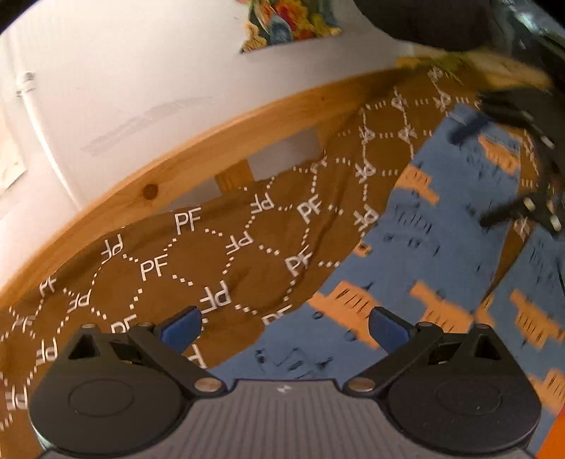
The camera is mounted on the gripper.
Query: At which pixel can you see a light wooden bed rail, and how far away, in cm? Answer 'can't see it' if you can't see it.
Result: (x=198, y=159), 30 centimeters
Query: If you stretched a string from the surface at (x=491, y=138) straight to the surface at (x=398, y=42), how long would it be? A rough figure will do. Tell me briefly.
Result: Estimated: 38 centimeters.
